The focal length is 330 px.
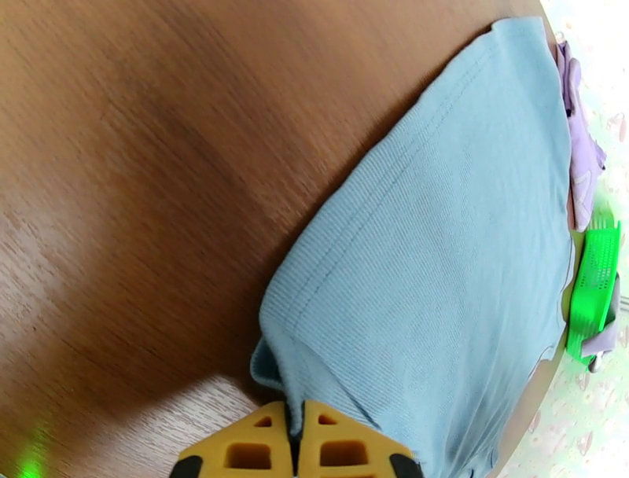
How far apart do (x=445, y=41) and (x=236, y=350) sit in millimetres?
175

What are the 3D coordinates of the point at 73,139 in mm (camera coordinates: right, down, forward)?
(-57, -28, 65)

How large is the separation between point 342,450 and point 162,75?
10.5 centimetres

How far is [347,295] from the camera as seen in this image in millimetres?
118

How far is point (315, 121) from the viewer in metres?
0.102

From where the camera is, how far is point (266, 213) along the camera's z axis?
99 millimetres

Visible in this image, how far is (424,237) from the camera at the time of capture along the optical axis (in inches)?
5.34

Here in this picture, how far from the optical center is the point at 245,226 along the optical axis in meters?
0.096

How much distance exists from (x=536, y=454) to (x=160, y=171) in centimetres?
96.1

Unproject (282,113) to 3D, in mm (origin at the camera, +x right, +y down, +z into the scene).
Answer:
(-5, -41, 96)

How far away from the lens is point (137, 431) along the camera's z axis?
0.085 metres

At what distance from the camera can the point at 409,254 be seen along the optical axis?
132 millimetres

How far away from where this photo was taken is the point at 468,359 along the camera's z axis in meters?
0.186

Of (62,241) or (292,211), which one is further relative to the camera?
(292,211)

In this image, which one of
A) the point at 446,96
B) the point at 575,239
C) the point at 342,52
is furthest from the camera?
the point at 575,239

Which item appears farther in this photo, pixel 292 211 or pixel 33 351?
pixel 292 211

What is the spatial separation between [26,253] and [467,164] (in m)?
0.185

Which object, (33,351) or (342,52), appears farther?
(342,52)

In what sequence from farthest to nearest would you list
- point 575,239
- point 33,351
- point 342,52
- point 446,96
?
point 575,239, point 446,96, point 342,52, point 33,351

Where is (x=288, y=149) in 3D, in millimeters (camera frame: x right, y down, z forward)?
(-3, -30, 99)

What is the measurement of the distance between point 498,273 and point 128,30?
231 mm

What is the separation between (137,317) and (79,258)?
0.023 m

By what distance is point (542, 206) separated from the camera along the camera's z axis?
0.228 meters
